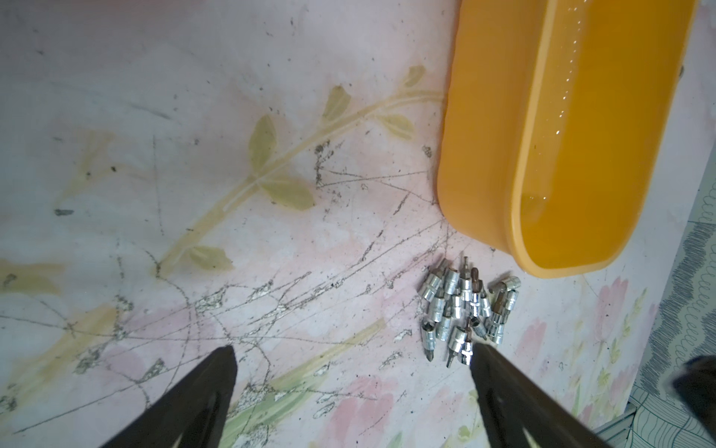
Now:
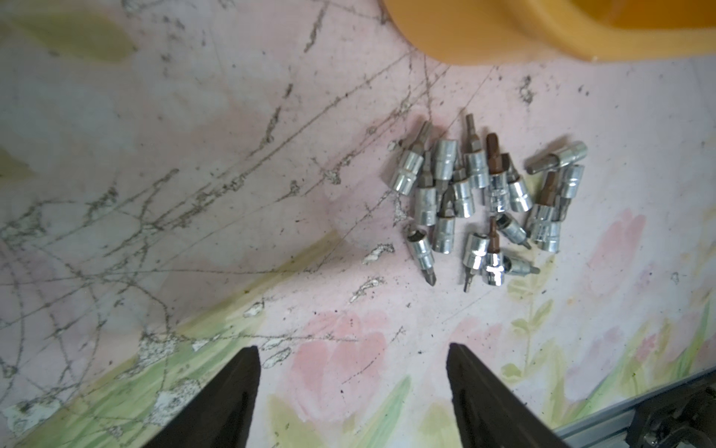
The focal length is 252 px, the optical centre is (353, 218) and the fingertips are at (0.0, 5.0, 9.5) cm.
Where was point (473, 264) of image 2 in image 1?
[455, 348]
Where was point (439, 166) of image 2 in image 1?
[447, 285]
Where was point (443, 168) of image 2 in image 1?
[448, 286]
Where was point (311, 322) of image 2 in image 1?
[352, 383]
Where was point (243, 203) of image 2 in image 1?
[338, 296]
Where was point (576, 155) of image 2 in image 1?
[515, 285]
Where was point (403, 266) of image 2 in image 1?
[414, 346]
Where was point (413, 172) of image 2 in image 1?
[435, 288]
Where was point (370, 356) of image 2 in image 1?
[381, 413]
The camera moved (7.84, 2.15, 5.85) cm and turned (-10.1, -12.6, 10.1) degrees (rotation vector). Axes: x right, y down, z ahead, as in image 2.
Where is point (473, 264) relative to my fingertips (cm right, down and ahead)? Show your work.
Same point in image 1: (455, 348)
Lens distortion: small
With the camera's turn undone = (455, 348) rotated by (10.1, 12.6, -10.1) degrees = (536, 283)
Shift in x = 536 - 473 = 63 px
Pixels from centre = 536 - 353 = 183 px
Depth = (focal length * move right - pixels from centre * move ahead) / shift = (252 * 7.84 - 183 * 5.85) / 63 = (1975.68 - 1070.55) / 63 = 905.13 / 63 = 14.4 cm
Right of the camera = (x - centre x) * depth / focal length = (473 - 353) * 14.4 / 252 = 6.9 cm
Down from the camera = (y - centre y) * depth / focal length = (264 - 218) * 14.4 / 252 = 2.6 cm
From the fingertips = (right, down, depth) - fingertips = (6.9, 2.6, 14.4) - (0.0, 5.0, 9.5) = (6.9, -2.4, 4.9) cm
Between the fingers? no
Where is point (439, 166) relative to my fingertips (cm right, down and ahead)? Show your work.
Same point in image 1: (447, 285)
Lens distortion: small
With the camera's turn undone = (447, 285) rotated by (10.1, 12.6, -10.1) degrees = (521, 220)
Shift in x = 521 - 439 = 82 px
Pixels from centre = 521 - 353 = 168 px
Depth = (focal length * move right - pixels from centre * move ahead) / shift = (252 * 7.84 - 168 * 5.85) / 82 = (1975.68 - 982.8) / 82 = 992.88 / 82 = 12.1 cm
Right of the camera ~ 4.2 cm
Down from the camera ~ -2.3 cm
From the fingertips = (right, down, depth) - fingertips = (4.2, -2.3, 12.1) - (0.0, 5.0, 9.5) = (4.2, -7.3, 2.6) cm
Between the fingers? no
